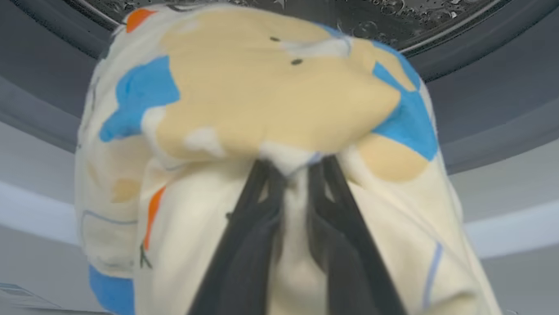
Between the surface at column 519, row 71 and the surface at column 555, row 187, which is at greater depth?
the surface at column 555, row 187
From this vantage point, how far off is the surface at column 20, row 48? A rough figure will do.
176 millimeters
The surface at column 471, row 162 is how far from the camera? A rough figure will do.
193 millimeters
